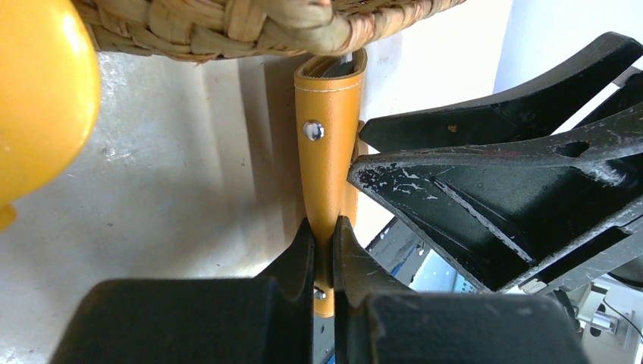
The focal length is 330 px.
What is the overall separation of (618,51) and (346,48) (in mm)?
147

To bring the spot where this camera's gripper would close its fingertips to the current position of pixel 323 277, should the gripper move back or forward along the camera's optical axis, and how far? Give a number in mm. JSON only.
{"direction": "back", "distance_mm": 66}

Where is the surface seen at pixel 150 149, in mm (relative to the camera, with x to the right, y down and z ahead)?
(-50, -9, 93)

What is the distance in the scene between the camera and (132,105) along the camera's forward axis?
0.280 feet

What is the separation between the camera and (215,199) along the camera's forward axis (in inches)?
4.62

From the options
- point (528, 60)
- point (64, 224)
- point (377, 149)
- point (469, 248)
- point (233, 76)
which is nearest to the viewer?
point (64, 224)

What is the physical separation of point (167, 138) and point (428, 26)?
225mm

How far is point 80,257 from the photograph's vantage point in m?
0.08

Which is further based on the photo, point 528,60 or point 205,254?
point 528,60

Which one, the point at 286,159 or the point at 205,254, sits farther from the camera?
the point at 286,159

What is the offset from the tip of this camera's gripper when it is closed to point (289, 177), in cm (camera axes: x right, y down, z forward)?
(-1.7, -2.1, 0.2)

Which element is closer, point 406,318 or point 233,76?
point 406,318

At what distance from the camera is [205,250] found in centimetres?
11.9

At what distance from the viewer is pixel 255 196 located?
13.5cm

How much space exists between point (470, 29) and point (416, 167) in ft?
1.00

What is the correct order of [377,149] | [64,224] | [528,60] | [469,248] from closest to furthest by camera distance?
[64,224] → [469,248] → [377,149] → [528,60]

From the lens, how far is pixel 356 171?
0.14 metres

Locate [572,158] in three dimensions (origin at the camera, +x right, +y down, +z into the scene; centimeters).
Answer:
(7.8, -0.7, 10.3)

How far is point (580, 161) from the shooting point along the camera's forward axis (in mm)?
102

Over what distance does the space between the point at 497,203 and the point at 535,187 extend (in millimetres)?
15

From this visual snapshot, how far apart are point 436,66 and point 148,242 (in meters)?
0.27

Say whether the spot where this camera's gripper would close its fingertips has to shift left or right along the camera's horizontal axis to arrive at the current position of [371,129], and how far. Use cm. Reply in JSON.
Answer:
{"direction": "right", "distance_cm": 2.3}

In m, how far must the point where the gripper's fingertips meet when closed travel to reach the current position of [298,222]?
0.02

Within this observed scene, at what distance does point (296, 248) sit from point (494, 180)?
79mm

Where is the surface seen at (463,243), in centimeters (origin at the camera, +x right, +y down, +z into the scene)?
(5.9, 2.7, 14.2)

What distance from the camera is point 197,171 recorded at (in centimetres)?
10.8

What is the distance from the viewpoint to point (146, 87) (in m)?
0.09
